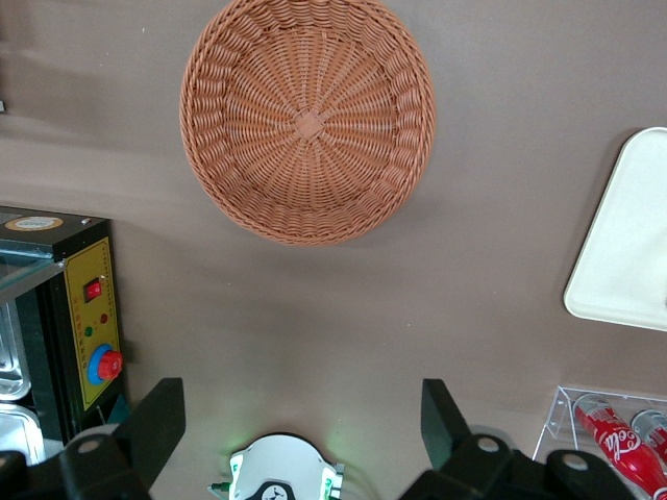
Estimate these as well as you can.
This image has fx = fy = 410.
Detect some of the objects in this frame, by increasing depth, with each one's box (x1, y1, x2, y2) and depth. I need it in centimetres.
round wicker basket: [180, 0, 435, 246]; 50.1 cm
black and yellow machine: [0, 206, 127, 463]; 50.9 cm
red coca-cola bottle: [574, 394, 667, 500]; 52.4 cm
white rectangular tray: [564, 127, 667, 331]; 56.1 cm
clear plastic container: [533, 386, 667, 500]; 65.6 cm

